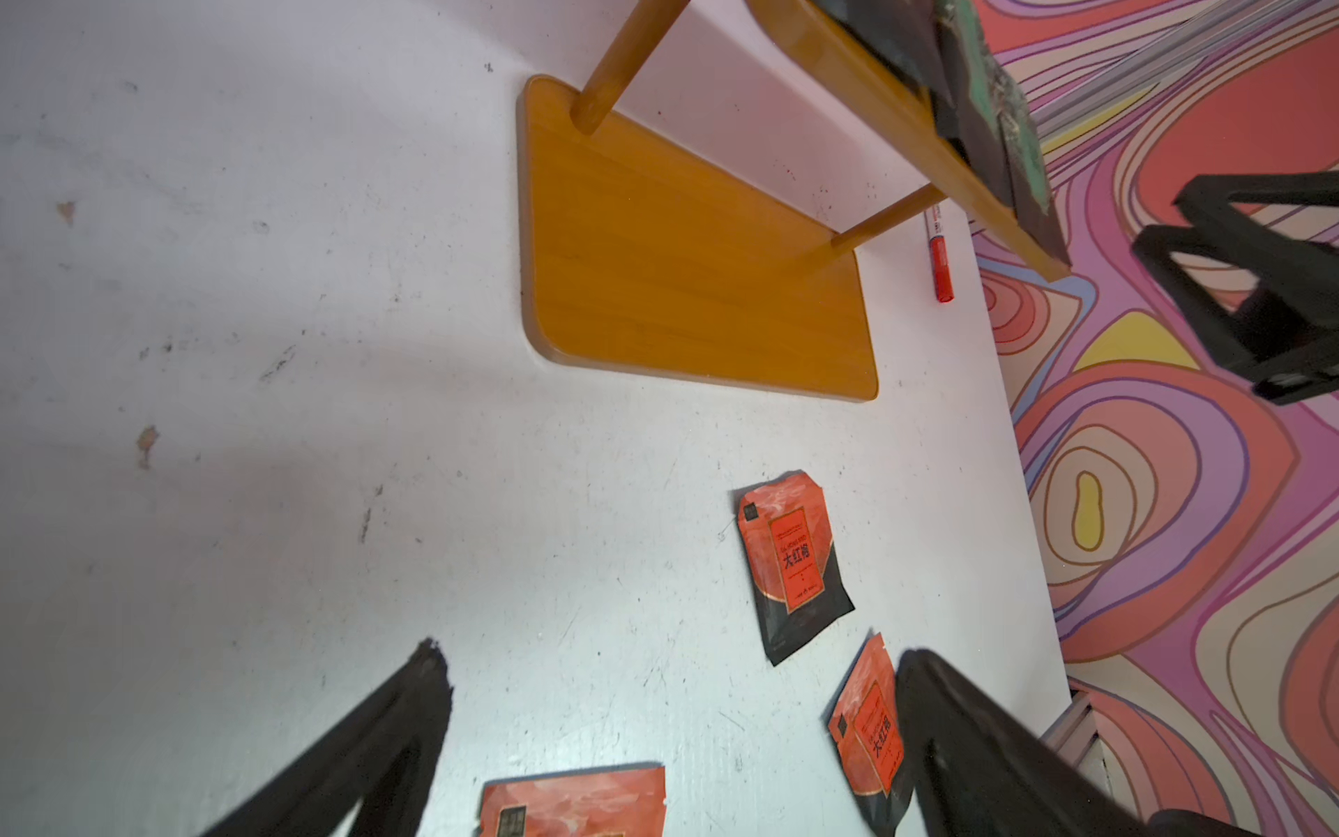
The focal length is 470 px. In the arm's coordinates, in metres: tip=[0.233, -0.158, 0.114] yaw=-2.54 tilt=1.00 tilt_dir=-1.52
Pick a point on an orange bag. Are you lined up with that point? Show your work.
Orange bag: pixel (579, 803)
Going straight down, the gripper lands at: (493, 635)
Offset right in the image ~ 0.039 m
Offset up in the image ~ -0.057 m
Image right, in the arm's axes = (cos(yaw), sin(yaw)) = (cos(-2.54), sin(-2.54)) = (-0.824, -0.566)
Image up, in the arm's axes = (-sin(yaw), cos(yaw)) = (0.566, -0.824)
Move = offset right * image right + offset up * image up = 0.039 * (-0.824, -0.566) + (-0.057) * (0.566, -0.824) = (-0.064, 0.025) m
New position = tip + move = (0.233, -0.158) + (-0.064, 0.025) = (0.169, -0.133) m
Distance to move = sqrt((-0.064)**2 + 0.025**2) = 0.069 m
Lined up (within 0.02 m)? 0.069 >= 0.02, so no
